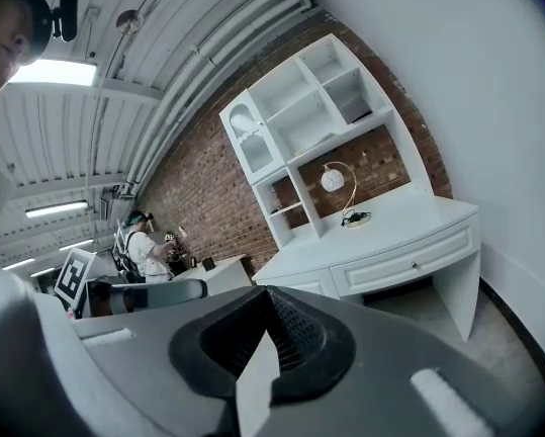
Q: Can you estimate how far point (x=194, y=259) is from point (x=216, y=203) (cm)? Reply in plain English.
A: The distance of point (x=216, y=203) from point (x=194, y=259) is about 106.5 cm.
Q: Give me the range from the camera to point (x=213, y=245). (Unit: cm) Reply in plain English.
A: In this image, the depth of point (x=213, y=245) is roughly 189.2 cm.
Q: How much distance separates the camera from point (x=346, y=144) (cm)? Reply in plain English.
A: Point (x=346, y=144) has a depth from the camera of 99.0 cm.
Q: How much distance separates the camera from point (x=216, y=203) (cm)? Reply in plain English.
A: The distance from the camera to point (x=216, y=203) is 169.7 cm.
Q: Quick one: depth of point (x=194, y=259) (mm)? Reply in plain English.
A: The camera is separated from point (x=194, y=259) by 2149 mm.
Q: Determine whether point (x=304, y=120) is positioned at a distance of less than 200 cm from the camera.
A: yes
